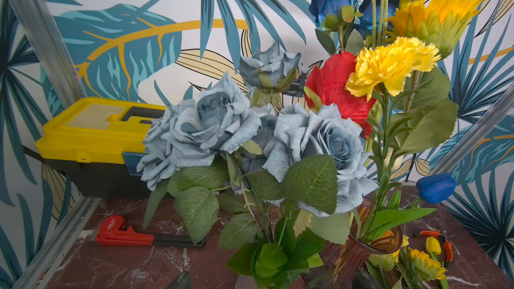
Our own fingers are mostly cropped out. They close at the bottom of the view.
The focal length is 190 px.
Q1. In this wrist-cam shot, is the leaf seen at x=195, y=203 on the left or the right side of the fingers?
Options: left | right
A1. left

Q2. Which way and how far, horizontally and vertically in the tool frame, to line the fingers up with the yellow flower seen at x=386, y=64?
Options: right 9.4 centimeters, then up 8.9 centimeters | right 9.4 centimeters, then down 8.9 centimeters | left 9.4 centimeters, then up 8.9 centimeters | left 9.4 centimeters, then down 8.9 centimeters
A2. right 9.4 centimeters, then up 8.9 centimeters

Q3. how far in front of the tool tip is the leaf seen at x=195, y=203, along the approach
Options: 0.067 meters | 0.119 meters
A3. 0.067 meters

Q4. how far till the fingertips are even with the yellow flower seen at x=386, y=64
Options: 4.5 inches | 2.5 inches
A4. 4.5 inches

